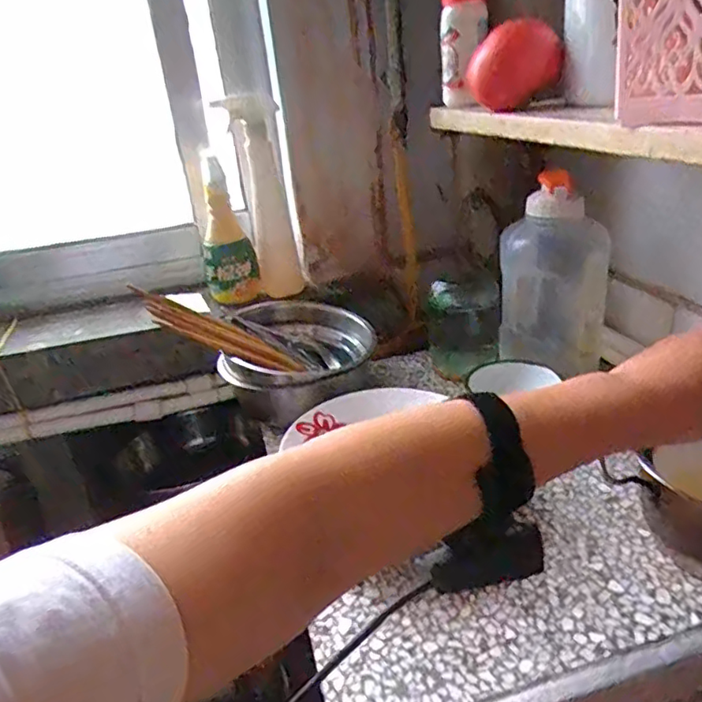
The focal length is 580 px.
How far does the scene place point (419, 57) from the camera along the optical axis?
738 mm

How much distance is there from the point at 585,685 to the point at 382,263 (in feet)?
2.037

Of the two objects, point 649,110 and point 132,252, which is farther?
point 132,252

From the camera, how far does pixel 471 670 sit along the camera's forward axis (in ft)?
1.311

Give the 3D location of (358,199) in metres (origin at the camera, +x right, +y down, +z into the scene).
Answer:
(0.011, -0.220, 0.847)

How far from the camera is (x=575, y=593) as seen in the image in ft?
1.454

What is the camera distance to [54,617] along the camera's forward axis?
182mm

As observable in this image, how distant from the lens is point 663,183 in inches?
25.80

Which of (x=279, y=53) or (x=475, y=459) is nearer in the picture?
(x=475, y=459)

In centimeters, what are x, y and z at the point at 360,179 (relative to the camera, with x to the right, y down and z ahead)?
(1.4, -24.7, 83.9)

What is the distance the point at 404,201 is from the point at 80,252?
1.498ft

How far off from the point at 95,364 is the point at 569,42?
2.099 feet

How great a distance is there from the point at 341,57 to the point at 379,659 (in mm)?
693

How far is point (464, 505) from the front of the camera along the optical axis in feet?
0.999

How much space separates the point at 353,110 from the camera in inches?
31.52

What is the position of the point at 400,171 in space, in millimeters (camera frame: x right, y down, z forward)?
(69, -250, 814)

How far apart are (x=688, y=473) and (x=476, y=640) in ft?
0.835

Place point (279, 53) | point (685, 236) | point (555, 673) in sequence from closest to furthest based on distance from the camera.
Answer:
point (555, 673)
point (685, 236)
point (279, 53)

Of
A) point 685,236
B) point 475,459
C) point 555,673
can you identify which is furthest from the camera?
point 685,236

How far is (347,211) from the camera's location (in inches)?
33.47

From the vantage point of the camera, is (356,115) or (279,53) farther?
(356,115)

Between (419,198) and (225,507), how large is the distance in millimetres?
668

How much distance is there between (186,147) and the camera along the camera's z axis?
88.9 centimetres
